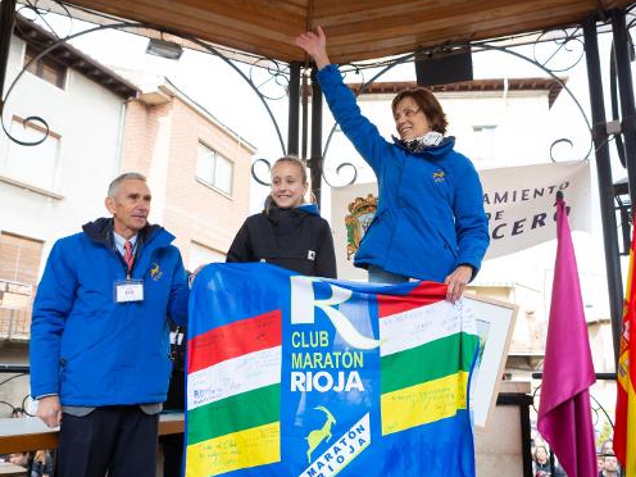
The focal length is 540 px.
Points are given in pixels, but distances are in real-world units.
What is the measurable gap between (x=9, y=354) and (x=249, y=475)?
14980mm

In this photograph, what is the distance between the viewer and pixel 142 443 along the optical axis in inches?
75.1

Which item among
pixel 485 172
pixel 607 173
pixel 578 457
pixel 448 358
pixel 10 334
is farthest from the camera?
pixel 10 334

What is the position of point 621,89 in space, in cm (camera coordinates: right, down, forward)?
(167, -82, 289)

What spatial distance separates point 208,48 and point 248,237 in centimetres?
158

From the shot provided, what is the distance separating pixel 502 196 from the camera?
3.79 m

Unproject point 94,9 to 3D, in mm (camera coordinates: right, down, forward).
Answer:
(-1294, -1326, 3191)

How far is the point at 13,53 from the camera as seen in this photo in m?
13.7

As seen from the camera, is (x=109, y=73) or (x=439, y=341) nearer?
(x=439, y=341)

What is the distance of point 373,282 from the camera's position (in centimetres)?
195

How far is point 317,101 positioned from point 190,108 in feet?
44.4

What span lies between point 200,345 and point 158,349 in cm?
20

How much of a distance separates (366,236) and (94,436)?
45.6 inches

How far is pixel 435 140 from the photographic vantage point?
2.05m

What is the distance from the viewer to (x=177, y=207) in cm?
1512

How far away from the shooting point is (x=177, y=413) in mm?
2631

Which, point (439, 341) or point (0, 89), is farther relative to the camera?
point (0, 89)

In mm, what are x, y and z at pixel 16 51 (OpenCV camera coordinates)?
(-7475, -4622, 13714)

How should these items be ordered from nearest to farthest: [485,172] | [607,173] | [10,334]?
[607,173] → [485,172] → [10,334]

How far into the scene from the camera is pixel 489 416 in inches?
92.6

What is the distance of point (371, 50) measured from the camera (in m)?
3.43

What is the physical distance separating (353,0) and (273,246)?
1542 millimetres

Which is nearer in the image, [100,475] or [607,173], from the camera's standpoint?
[100,475]
